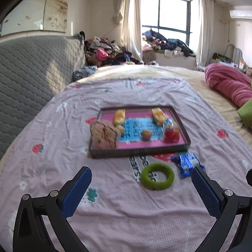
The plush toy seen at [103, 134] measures 9 centimeters across.
